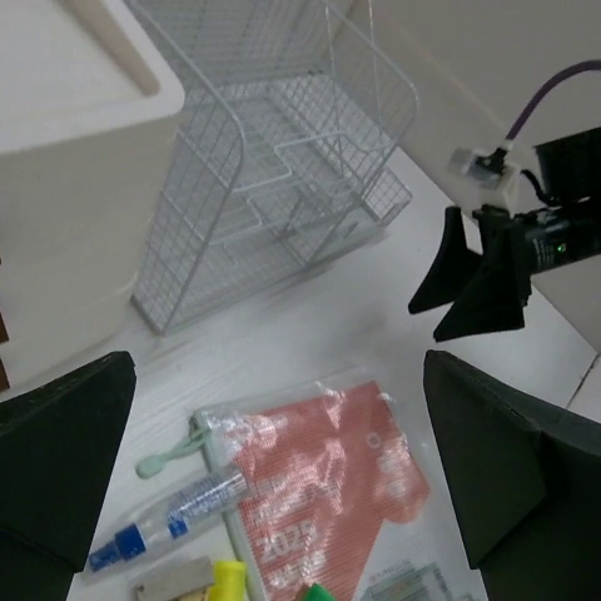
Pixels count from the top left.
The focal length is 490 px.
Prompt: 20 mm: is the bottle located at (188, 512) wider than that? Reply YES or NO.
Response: YES

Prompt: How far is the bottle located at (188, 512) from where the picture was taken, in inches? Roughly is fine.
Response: 15

